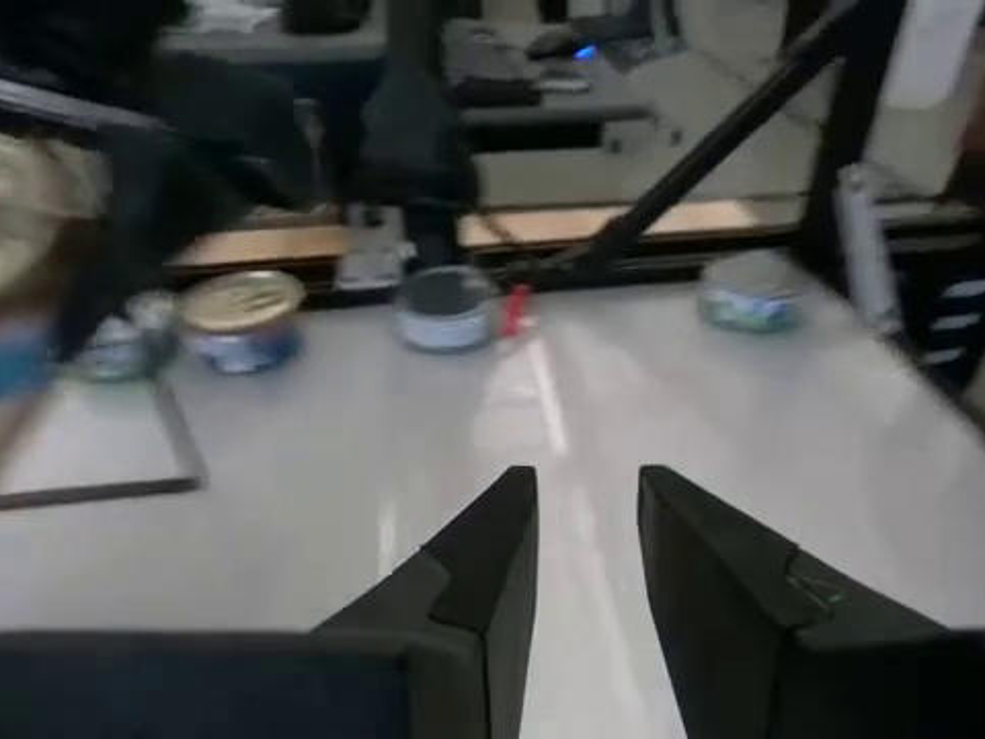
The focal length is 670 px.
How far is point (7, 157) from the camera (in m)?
0.19
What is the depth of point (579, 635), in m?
0.33
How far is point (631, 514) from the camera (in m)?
0.40
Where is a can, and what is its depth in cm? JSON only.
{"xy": [239, 308], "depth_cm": 50.9}
